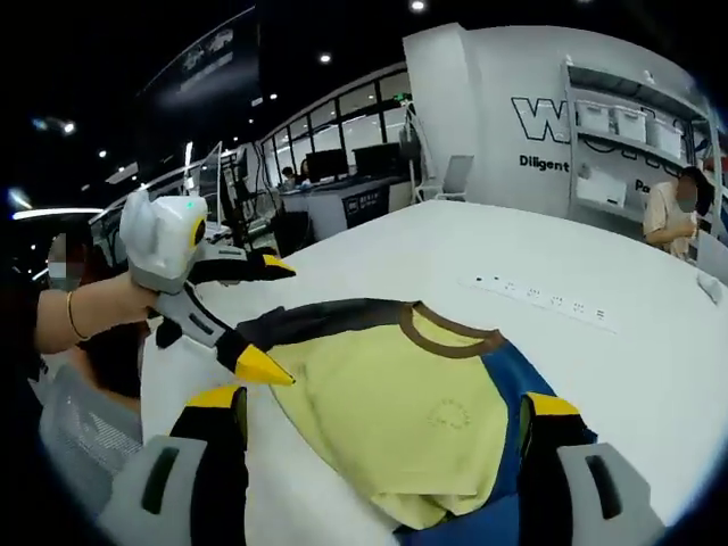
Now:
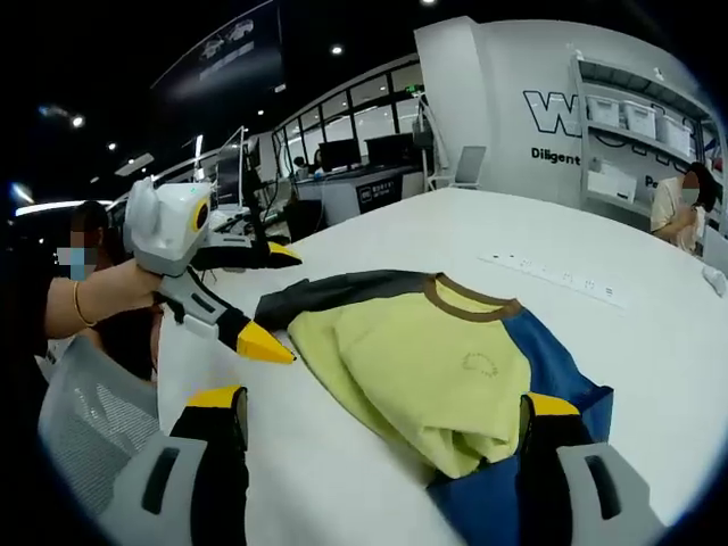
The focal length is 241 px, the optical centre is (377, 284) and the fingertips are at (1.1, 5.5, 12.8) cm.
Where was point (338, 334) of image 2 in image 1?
[308, 372]
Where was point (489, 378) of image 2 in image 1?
[460, 430]
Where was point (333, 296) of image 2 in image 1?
[307, 327]
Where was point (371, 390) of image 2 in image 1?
[338, 440]
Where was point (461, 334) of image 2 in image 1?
[435, 374]
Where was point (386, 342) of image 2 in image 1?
[356, 383]
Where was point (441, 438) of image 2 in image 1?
[399, 499]
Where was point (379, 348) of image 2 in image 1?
[349, 390]
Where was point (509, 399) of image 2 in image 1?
[479, 453]
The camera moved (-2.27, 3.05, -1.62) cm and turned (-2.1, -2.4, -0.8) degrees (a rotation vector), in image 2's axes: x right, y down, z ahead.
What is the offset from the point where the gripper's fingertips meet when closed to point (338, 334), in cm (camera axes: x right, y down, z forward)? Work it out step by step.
In image 1: (308, 372)
Lens distortion: too large to triangulate
Depth ≈ 27.1 cm
Right of the camera ≈ -4.5 cm
Down from the camera ≈ 5.8 cm
From the fingertips = (right, down, depth) - fingertips = (-4.5, 5.8, 27.1) - (1.1, 5.5, 12.8) = (-5.6, 0.3, 14.3) cm
Between the fingers? no
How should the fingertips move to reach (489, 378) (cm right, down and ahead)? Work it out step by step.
In image 1: (460, 430)
Lens distortion: too large to triangulate
Depth ≈ 16.5 cm
Right of the camera ≈ 8.9 cm
Down from the camera ≈ 7.4 cm
From the fingertips = (right, down, depth) - fingertips = (8.9, 7.4, 16.5) - (1.1, 5.5, 12.8) = (7.8, 1.9, 3.7) cm
Between the fingers? no
